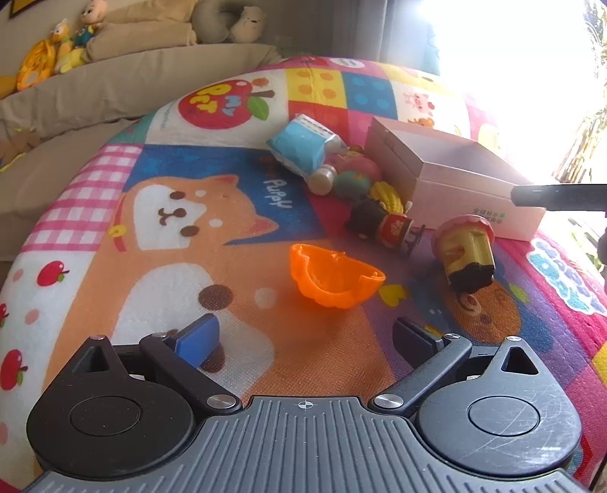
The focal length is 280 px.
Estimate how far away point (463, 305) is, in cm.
19.1
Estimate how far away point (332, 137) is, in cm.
34.4
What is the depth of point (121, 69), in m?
0.76
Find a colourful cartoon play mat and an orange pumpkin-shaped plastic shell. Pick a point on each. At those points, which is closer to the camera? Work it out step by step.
Colourful cartoon play mat: pixel (171, 228), depth ≈ 23.0 cm
Orange pumpkin-shaped plastic shell: pixel (334, 277), depth ≈ 17.8 cm
Compare the depths: 17.8 < 23.0
Closer to the camera: orange pumpkin-shaped plastic shell
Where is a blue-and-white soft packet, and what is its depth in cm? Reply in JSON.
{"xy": [300, 146], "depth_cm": 31.5}
